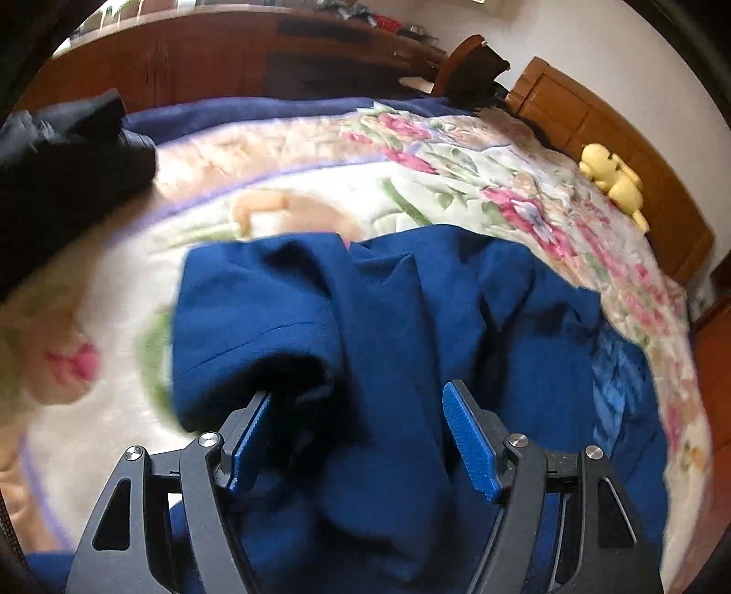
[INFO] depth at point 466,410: 8.7 centimetres.
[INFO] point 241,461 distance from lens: 6.5 centimetres.
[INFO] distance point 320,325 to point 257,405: 4.0 centimetres.
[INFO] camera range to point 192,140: 24.0 centimetres.
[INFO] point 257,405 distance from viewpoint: 9.0 centimetres.
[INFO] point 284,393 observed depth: 10.5 centimetres.
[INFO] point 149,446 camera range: 8.7 centimetres.
